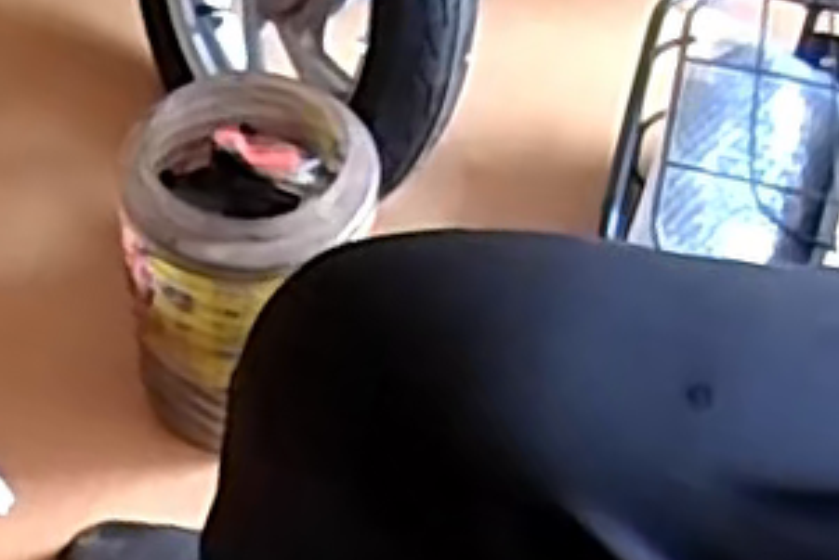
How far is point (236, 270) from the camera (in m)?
0.93
